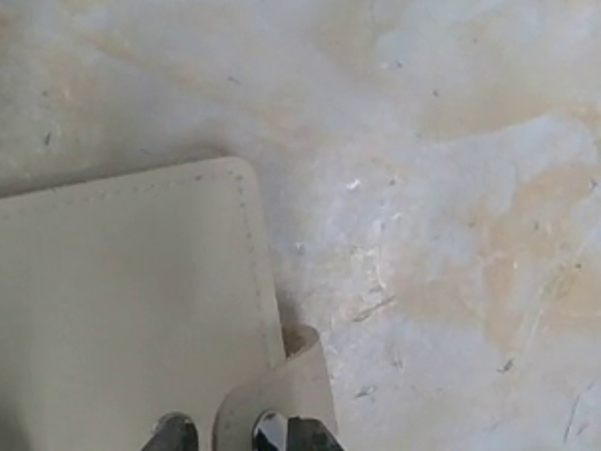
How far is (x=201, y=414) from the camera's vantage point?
0.168 meters

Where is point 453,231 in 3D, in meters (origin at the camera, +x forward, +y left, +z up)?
(0.189, -0.033, -0.002)

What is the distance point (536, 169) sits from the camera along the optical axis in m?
0.190

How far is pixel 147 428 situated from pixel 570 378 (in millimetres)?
99

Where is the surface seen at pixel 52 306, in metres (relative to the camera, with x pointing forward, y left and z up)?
(0.159, 0.047, -0.015)

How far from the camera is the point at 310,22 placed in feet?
0.582

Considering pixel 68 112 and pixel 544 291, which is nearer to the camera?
pixel 68 112

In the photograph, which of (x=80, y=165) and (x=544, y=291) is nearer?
(x=80, y=165)

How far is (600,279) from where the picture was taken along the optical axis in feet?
0.644

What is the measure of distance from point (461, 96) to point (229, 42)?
50mm

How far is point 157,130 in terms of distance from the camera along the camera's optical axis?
17.6 cm

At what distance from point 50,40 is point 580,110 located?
111 mm

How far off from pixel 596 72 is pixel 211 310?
9.7cm

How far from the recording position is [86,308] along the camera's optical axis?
0.161 m

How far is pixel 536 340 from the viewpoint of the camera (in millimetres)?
196

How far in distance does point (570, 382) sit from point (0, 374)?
127 millimetres

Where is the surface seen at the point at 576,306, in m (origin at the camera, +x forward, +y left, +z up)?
(0.197, -0.063, -0.019)

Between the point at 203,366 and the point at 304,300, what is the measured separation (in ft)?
0.098

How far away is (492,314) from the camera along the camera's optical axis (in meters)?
0.194

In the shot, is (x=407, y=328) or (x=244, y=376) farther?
(x=407, y=328)

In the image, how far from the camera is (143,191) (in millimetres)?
161
